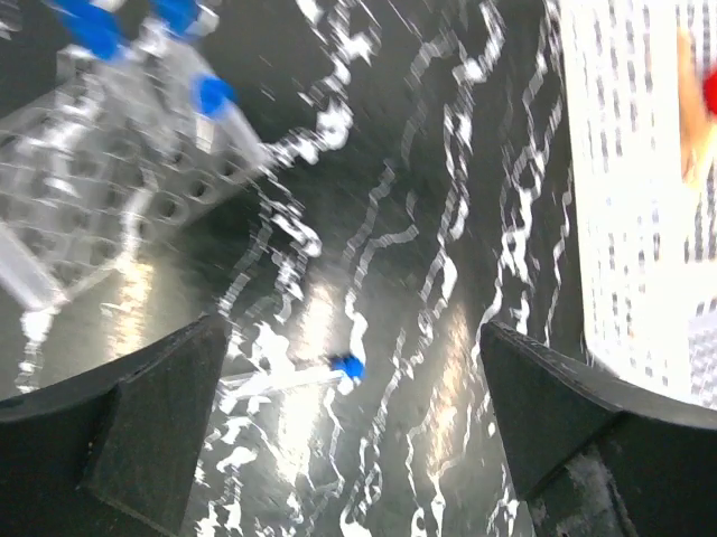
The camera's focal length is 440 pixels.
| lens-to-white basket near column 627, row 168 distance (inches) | 10.7 |
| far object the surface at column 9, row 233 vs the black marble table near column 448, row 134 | black marble table near column 448, row 134 |
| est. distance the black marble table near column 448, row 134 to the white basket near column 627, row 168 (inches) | 4.5 |
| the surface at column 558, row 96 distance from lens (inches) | 12.4 |
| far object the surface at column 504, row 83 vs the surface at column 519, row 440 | surface at column 504, row 83 |
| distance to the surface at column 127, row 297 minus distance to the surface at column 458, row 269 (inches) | -2.5 |
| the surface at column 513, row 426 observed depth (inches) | 4.7 |
